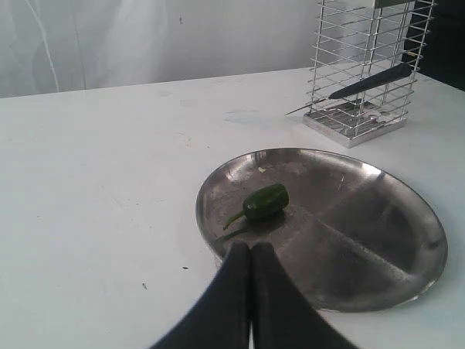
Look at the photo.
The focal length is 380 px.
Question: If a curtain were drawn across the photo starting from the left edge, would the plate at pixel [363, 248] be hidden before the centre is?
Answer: No.

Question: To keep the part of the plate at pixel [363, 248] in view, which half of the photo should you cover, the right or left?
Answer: Left.

